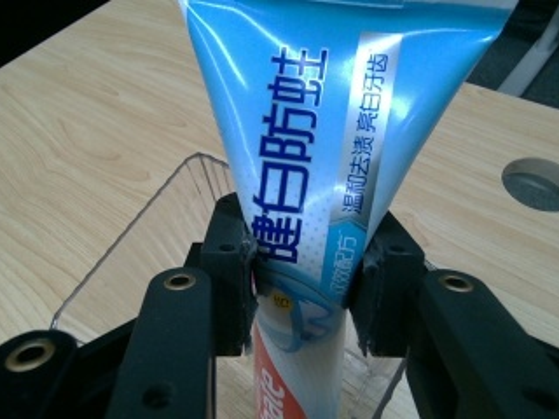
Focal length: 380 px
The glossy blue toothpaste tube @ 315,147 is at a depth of 7.7 cm.
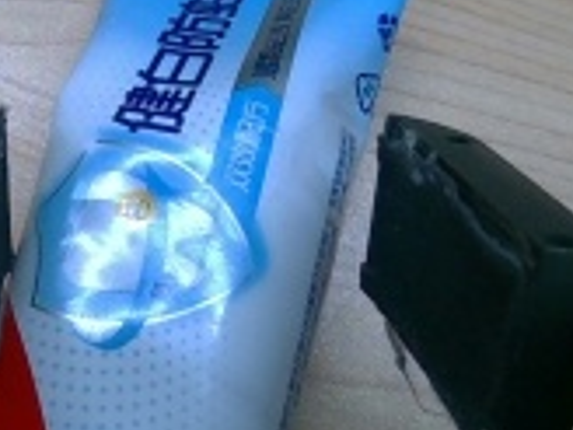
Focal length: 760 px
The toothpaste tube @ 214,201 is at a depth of 10.4 cm.
